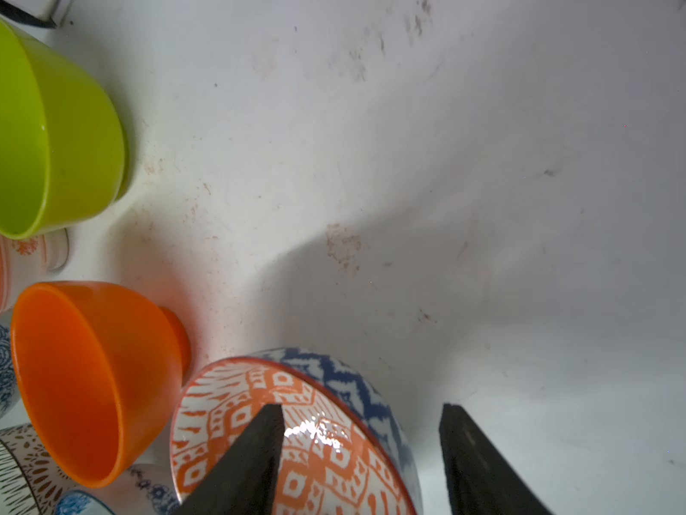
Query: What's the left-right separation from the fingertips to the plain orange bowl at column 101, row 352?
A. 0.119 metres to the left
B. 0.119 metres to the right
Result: A
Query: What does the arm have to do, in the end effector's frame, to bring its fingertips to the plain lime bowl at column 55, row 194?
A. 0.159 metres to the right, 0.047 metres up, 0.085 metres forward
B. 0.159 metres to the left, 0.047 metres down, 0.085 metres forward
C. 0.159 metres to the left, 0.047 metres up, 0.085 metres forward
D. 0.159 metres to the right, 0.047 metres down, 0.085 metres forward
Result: C
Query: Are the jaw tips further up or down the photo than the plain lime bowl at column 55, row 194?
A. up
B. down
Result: B
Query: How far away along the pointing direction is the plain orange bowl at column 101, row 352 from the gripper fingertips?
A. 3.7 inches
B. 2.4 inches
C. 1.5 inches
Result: C
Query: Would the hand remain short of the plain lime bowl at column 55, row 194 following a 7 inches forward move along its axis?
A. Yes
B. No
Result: B
